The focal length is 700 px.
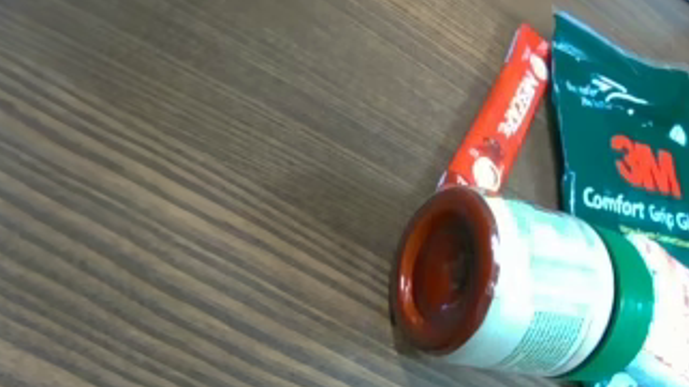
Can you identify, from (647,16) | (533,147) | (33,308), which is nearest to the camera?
(33,308)

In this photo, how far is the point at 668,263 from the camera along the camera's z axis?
32.8 centimetres

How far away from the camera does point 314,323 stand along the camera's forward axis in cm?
26.5

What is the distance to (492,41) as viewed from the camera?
37.5 cm

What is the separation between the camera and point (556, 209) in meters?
0.357

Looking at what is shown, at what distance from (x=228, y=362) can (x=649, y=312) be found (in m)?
0.161

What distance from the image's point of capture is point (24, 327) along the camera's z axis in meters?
0.215

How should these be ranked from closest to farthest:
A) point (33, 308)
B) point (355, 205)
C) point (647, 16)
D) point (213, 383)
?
point (33, 308) < point (213, 383) < point (355, 205) < point (647, 16)

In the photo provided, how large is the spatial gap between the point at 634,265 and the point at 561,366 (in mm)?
50

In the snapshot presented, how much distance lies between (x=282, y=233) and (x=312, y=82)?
0.234ft

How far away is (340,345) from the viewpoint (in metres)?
0.268

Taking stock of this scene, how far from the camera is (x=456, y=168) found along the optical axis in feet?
1.043

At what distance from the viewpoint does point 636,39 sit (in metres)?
0.452

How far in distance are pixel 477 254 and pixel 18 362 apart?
150 mm

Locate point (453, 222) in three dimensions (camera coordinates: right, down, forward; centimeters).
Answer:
(4.1, 1.1, 25.7)

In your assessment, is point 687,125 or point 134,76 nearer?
point 134,76

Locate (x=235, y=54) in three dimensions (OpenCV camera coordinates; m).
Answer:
(-0.044, -0.056, 0.287)

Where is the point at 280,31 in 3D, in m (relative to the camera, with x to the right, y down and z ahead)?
(-0.027, -0.070, 0.303)

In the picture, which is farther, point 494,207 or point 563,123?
point 563,123

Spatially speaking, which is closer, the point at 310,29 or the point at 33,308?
the point at 33,308

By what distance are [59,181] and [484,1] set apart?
248 mm

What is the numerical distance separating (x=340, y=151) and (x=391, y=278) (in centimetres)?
5.8

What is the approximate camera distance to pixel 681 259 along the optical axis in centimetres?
37.3
